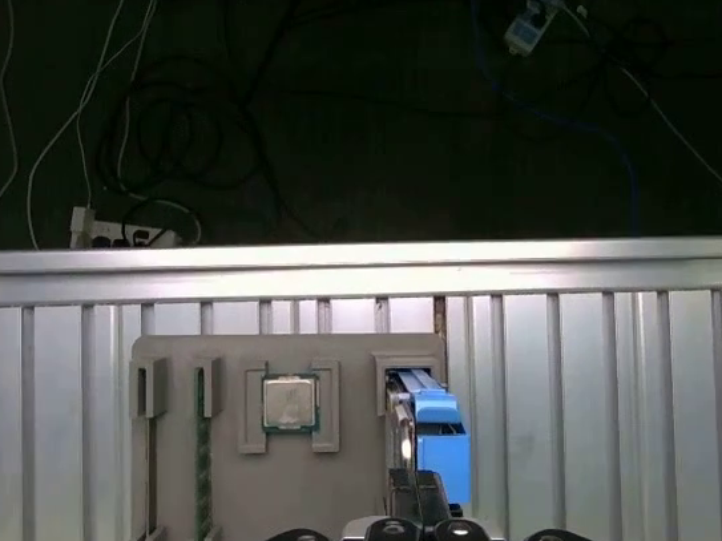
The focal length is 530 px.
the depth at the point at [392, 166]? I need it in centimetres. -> roughly 121.2 cm
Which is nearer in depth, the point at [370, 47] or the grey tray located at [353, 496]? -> the grey tray located at [353, 496]
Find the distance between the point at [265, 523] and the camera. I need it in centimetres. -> roughly 34.3 cm
